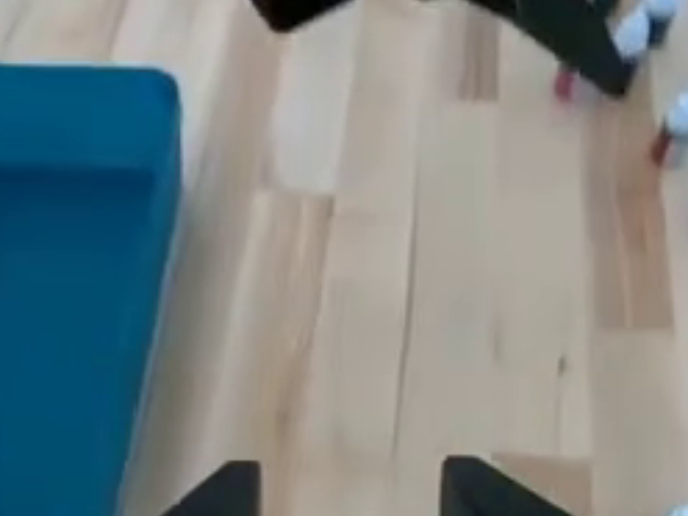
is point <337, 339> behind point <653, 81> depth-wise No
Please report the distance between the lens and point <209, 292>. 470 mm
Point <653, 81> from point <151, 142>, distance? 300 mm
